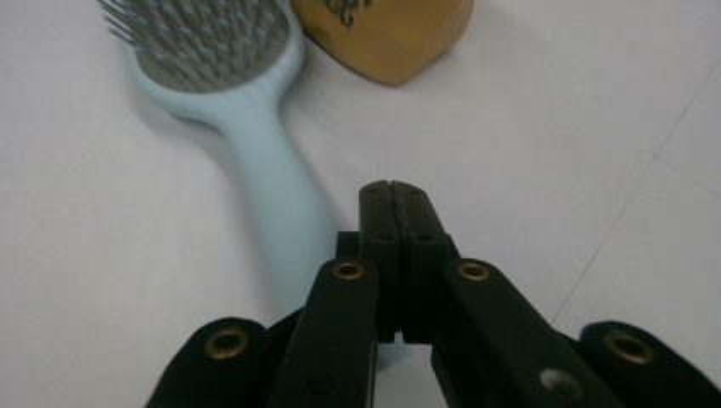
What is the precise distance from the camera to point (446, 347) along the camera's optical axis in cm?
7.2

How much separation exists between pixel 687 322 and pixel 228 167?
0.176 metres

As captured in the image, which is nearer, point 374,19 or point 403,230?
point 403,230

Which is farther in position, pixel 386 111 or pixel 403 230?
pixel 386 111

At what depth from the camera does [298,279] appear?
0.105 meters

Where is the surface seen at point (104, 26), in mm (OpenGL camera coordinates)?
(-120, 83, -172)

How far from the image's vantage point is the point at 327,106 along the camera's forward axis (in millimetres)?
161

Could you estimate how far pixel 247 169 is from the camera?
4.67 inches

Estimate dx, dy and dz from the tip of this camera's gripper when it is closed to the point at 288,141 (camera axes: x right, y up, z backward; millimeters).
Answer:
(-33, 28, -14)

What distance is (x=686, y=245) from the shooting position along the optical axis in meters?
0.143

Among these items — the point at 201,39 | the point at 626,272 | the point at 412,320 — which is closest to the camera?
the point at 412,320

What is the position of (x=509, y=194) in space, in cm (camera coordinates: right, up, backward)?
(6.0, 0.4, -14.8)

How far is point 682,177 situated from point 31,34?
0.295 metres

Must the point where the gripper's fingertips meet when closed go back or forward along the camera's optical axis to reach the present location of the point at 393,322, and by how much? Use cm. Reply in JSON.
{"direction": "back", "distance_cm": 3.1}

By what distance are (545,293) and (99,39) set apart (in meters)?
0.217

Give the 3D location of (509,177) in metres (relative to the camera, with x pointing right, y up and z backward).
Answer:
(0.061, 0.011, -0.151)

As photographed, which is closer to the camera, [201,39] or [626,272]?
[201,39]

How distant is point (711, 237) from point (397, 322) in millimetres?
146

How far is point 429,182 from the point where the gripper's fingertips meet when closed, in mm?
42

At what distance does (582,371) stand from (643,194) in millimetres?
138

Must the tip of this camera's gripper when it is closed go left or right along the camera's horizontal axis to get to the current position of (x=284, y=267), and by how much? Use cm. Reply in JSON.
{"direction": "left", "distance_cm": 3.2}

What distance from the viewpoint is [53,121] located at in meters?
0.147

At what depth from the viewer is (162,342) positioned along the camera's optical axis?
0.114 meters

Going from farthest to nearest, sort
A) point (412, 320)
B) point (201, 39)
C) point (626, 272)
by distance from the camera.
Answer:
point (626, 272), point (201, 39), point (412, 320)

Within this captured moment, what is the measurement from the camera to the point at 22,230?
12.6 centimetres

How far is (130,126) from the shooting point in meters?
0.148

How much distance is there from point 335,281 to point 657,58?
221 mm
